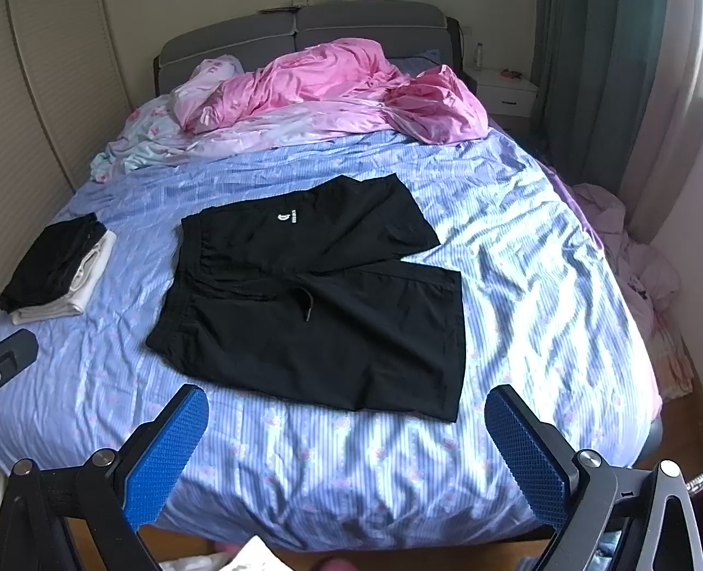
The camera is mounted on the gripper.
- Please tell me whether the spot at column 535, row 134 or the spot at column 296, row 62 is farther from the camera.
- The spot at column 535, row 134
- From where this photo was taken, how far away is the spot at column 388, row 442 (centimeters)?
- Approximately 43.1 centimeters
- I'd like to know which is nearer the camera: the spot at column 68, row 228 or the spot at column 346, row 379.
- The spot at column 346, row 379
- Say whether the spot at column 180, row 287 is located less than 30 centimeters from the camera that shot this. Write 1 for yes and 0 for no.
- 0
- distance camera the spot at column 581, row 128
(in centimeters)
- Approximately 135.8 centimeters
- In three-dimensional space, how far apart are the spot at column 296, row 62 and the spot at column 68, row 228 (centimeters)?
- Approximately 86.7 centimeters
